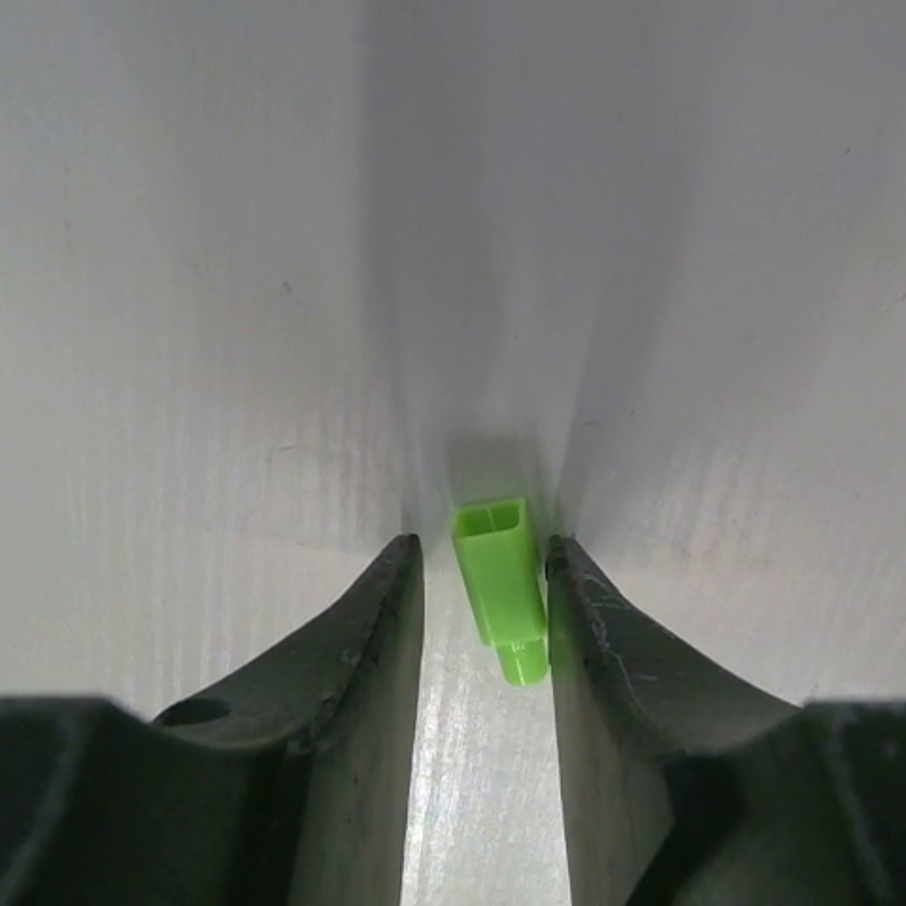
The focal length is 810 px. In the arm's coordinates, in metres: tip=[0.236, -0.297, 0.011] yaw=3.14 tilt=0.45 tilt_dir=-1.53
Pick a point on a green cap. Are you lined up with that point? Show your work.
Green cap: at (491, 533)
Going straight down, the gripper lands at: (484, 552)
Error right in the image ≈ 0.002 m
Error up in the image ≈ 0.007 m
Image right, in the arm's axes = (cos(yaw), sin(yaw)) = (cos(3.14), sin(3.14)) = (-1.000, 0.002)
Image up, in the arm's axes = (-sin(yaw), cos(yaw)) = (-0.002, -1.000)
Move = error right × image right + error up × image up = 0.002 × (-1.000, 0.002) + 0.007 × (-0.002, -1.000) = (-0.002, -0.007) m
Target = tip + move = (0.236, -0.297) + (-0.002, -0.007) = (0.234, -0.304) m
Distance to move = √((-0.002)² + (-0.007)²) = 0.007 m
Lined up (within 0.02 m)? 0.007 < 0.02, so yes
